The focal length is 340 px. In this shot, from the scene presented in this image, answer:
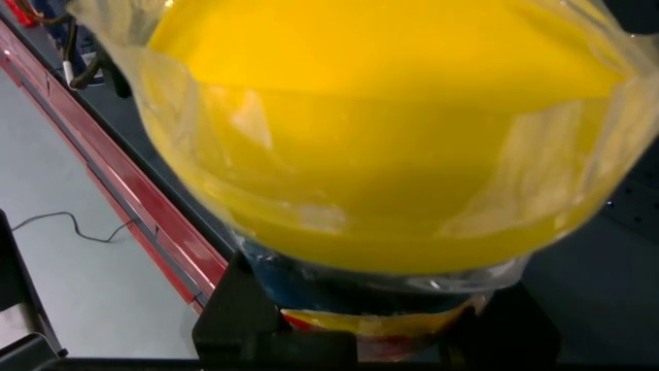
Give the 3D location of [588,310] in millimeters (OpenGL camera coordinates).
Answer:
(213, -101, -280)

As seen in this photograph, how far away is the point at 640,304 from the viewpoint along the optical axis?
0.28 m

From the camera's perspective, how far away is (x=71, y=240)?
1.32 meters

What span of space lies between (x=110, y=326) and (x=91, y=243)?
1.156 ft

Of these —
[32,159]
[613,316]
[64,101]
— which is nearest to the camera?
[613,316]

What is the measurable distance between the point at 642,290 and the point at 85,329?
4.643 feet

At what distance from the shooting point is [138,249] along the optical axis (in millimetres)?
1283

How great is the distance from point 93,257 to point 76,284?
4.16 inches

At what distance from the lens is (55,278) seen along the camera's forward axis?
48.77 inches

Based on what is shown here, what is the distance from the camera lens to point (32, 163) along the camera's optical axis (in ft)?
5.08

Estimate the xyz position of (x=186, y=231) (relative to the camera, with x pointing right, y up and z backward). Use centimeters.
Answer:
(-13.8, -4.3, -33.4)

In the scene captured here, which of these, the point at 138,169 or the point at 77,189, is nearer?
the point at 138,169

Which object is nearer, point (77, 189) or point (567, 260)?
point (567, 260)

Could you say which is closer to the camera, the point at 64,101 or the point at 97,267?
the point at 64,101

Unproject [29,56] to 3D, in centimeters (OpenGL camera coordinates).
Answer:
(-47.0, 20.8, -53.9)

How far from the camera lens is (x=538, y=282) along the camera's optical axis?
0.29 meters

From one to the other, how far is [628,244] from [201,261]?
1.327ft

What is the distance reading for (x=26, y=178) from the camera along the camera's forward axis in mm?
1500

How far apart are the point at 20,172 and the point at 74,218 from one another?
16.81 inches

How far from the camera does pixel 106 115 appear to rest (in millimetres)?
430

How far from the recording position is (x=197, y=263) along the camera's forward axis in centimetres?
33.5

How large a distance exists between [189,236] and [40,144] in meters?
1.78

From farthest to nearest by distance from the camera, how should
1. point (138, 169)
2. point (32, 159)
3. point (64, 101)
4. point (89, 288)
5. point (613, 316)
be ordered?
point (32, 159)
point (89, 288)
point (64, 101)
point (138, 169)
point (613, 316)
